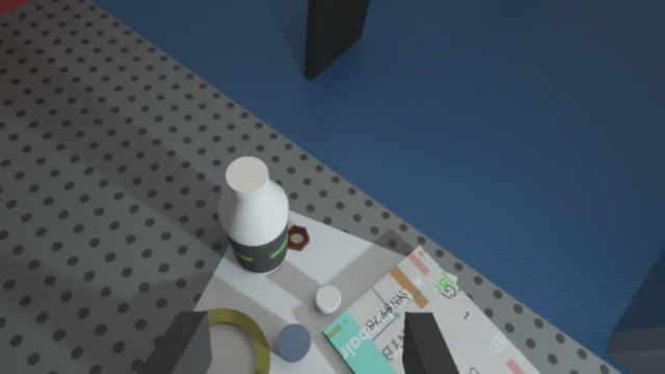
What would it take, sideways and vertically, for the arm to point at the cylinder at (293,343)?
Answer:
2.6 centimeters left, then 13.3 centimeters down
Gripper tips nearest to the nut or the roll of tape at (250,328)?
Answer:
the roll of tape
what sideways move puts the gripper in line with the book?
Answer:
10.9 centimeters right
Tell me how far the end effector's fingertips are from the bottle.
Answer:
15.2 centimeters
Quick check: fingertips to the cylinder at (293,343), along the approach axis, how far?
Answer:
16.6 centimeters
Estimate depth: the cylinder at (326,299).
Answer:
37.3 centimeters
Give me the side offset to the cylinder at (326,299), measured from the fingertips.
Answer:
0.4 centimeters right
